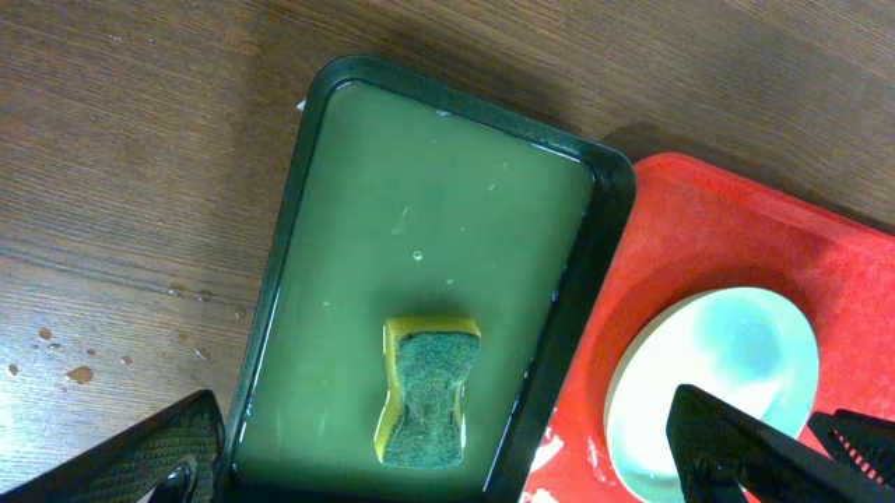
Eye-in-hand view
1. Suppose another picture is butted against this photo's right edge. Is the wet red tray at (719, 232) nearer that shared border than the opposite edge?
yes
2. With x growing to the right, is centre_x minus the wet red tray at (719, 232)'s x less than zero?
yes
